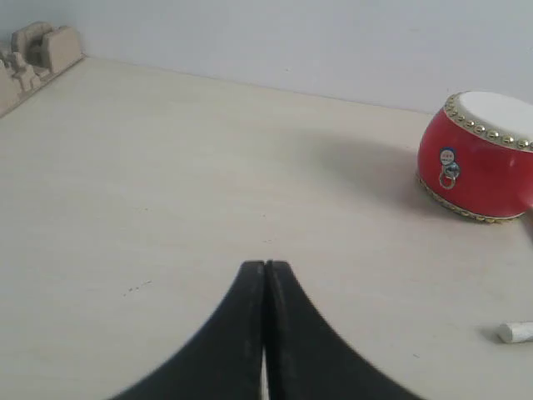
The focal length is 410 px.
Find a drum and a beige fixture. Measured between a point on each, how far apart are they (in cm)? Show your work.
Drum: pixel (480, 158), depth: about 40.3 cm
Beige fixture: pixel (37, 53), depth: about 60.6 cm
Difference across the image: about 56.7 cm
Depth difference = 60.6 - 40.3 = 20.3 cm
Straight-line distance = sqrt(difference across the image^2 + depth difference^2) = sqrt(56.7^2 + 20.3^2) = 60.2 cm
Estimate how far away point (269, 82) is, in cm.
65.4
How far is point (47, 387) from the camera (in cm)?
25.2
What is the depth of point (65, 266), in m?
0.33
